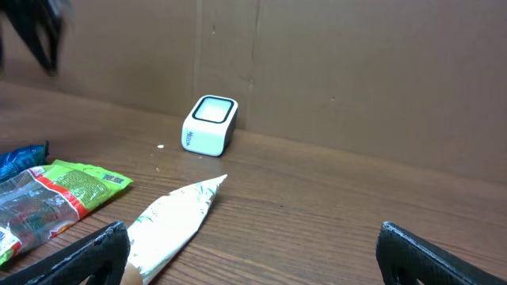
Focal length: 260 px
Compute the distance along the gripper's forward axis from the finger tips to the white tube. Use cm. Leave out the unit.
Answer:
15.4
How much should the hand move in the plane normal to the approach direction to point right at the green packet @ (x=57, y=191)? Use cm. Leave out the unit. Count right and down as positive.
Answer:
-24.9, 12.2
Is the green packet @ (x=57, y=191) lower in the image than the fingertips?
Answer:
no
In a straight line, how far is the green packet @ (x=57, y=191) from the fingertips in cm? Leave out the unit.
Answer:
33.9
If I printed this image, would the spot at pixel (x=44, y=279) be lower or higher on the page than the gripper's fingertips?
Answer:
lower
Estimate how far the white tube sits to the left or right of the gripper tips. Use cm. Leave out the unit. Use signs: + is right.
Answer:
-9.8
